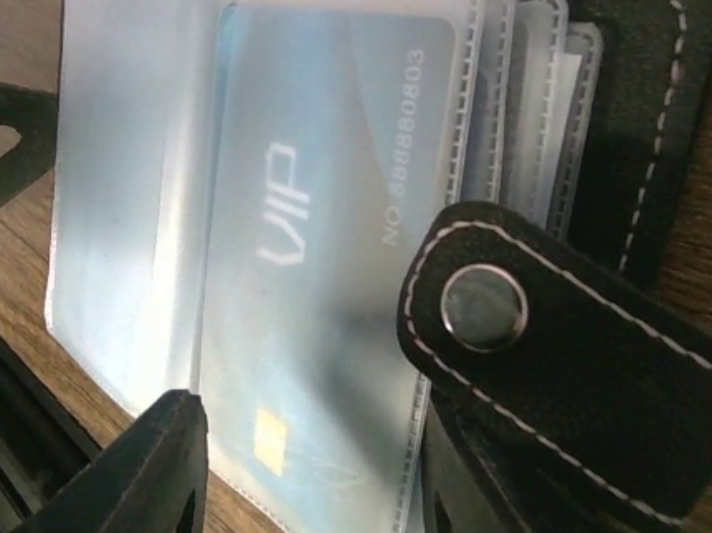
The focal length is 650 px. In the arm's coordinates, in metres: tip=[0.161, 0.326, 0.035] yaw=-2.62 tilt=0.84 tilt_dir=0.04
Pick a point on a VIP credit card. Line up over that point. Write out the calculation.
VIP credit card: pixel (324, 264)
Spot straight below the gripper: (346, 416)
Gap right in the image ≈ -0.004 m
Gap up in the image ≈ 0.023 m
Image right, in the arm's axes = (cos(yaw), sin(yaw)) = (cos(-2.62), sin(-2.62)) = (-0.867, -0.498)
Image up, in the arm's axes = (-sin(yaw), cos(yaw)) = (0.498, -0.867)
Move = gap right × image right + gap up × image up = -0.004 × (-0.867, -0.498) + 0.023 × (0.498, -0.867) = (0.015, -0.018) m
New position = tip + move = (0.161, 0.326) + (0.015, -0.018) = (0.176, 0.308) m
Length of the move = √(0.015² + (-0.018)²) = 0.023 m
Lined up before moving (within 0.02 m)? 0.023 ≥ 0.02, so no
